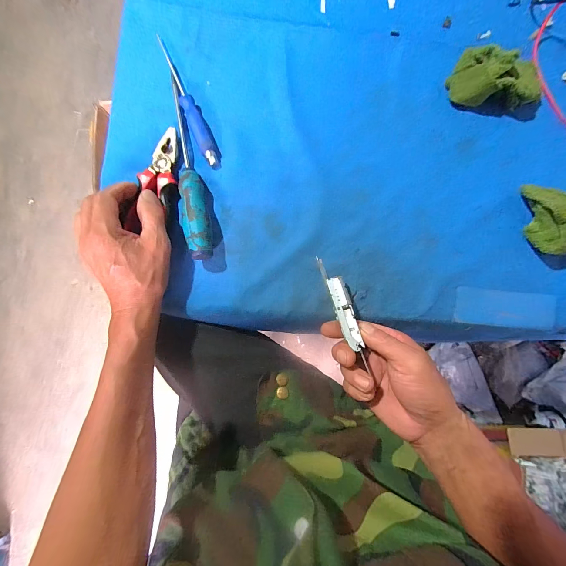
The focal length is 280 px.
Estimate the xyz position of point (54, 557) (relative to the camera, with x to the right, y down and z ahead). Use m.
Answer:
(-0.170, 0.204, 0.210)

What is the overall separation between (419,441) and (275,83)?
43.8cm

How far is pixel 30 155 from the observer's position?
1.01 metres

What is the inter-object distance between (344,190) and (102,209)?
0.873 feet

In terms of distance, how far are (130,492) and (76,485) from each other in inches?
1.66

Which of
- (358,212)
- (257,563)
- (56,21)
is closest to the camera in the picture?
(257,563)

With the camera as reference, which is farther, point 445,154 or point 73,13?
point 73,13

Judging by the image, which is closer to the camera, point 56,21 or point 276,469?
point 276,469

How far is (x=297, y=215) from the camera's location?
0.34 meters

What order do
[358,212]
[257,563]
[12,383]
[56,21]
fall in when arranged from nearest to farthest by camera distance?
[257,563], [358,212], [12,383], [56,21]

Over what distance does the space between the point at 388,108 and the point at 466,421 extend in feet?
1.16

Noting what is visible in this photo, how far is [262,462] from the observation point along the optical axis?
30.4 cm

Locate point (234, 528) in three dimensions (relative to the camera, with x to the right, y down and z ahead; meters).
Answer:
(-0.049, 0.247, 0.285)

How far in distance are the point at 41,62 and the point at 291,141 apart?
1.31m

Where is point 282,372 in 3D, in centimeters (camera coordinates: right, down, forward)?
(-0.1, 11.4, 36.2)

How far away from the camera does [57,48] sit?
1.06 meters

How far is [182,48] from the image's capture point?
0.36m

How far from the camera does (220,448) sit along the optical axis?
1.275ft

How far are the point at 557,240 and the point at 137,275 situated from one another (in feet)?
1.44

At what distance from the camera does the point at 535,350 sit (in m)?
0.80

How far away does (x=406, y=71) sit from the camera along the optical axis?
351mm

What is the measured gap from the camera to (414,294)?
0.33m

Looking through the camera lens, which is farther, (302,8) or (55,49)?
(55,49)
